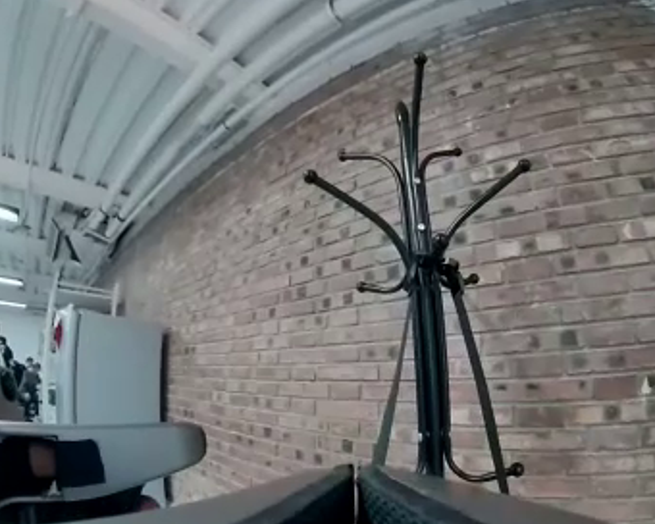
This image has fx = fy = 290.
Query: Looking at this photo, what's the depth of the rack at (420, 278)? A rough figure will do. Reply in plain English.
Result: Roughly 0.44 m from the viewpoint.
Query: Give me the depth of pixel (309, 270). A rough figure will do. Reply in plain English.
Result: I'd estimate 1.07 m.
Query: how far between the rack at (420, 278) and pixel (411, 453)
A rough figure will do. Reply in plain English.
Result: Estimated: 0.54 m.
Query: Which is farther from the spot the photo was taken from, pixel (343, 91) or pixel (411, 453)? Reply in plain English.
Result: I'd go with pixel (343, 91).
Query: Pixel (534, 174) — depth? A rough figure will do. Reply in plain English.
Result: 0.68 m.
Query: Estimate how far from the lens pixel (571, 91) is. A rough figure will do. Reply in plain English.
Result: I'd estimate 0.66 m.
